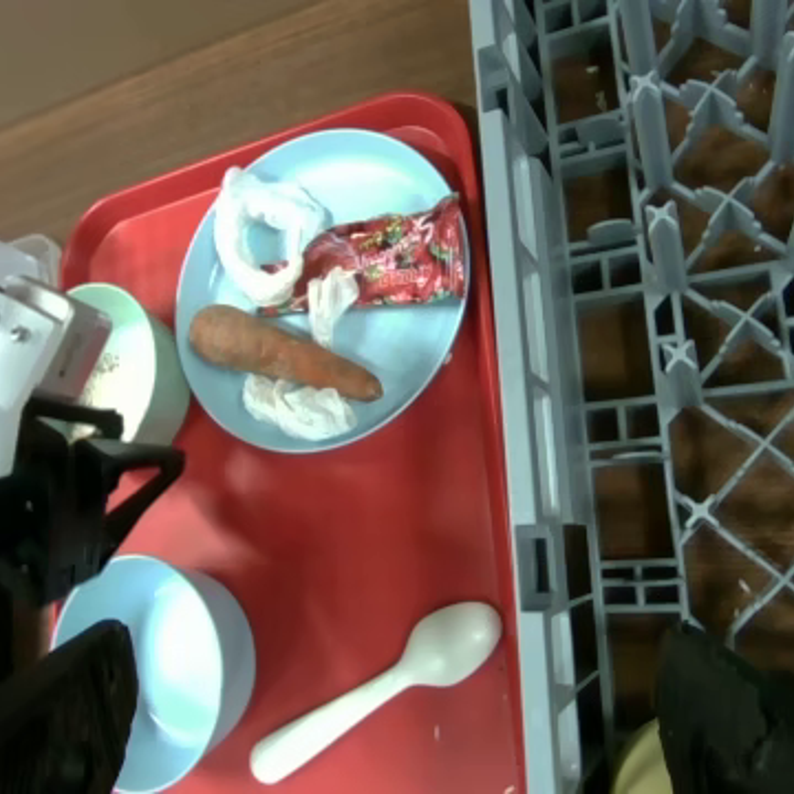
### For the red wrapper near (404, 250) to end up at the light blue bowl near (184, 616), does it shift right or left?
Left

### To open up space between the gripper and the light-blue plate near (365, 175), which way should the gripper move sideways?
Right

